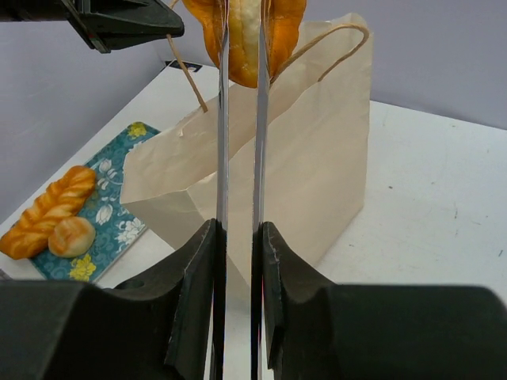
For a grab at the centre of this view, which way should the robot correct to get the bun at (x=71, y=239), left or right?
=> left
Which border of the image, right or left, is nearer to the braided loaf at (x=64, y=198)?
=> left
